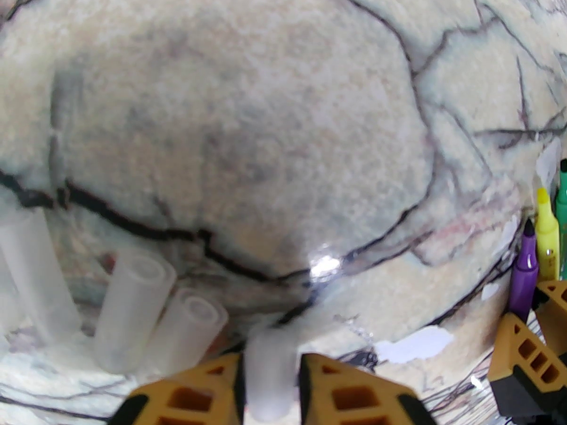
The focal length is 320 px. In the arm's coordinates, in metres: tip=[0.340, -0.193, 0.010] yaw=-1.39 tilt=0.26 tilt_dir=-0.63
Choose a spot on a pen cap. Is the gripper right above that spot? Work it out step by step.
Pen cap: pixel (26, 243)
Going straight down, the gripper lands at: (257, 354)
Gap right in the image ≈ -0.064 m
Gap up in the image ≈ 0.042 m
Image right, in the arm's axes = (cos(yaw), sin(yaw)) = (cos(-1.39), sin(-1.39)) = (0.180, -0.984)
Image up, in the arm's axes = (-sin(yaw), cos(yaw)) = (0.984, 0.180)
Move = gap right × image right + gap up × image up = -0.064 × (0.180, -0.984) + 0.042 × (0.984, 0.180) = (0.030, 0.071) m
Target = tip + move = (0.340, -0.193) + (0.030, 0.071) = (0.370, -0.122) m
Length of the move = √(0.030² + 0.071²) = 0.077 m
Lined up (within 0.02 m)? 0.077 ≥ 0.02, so no
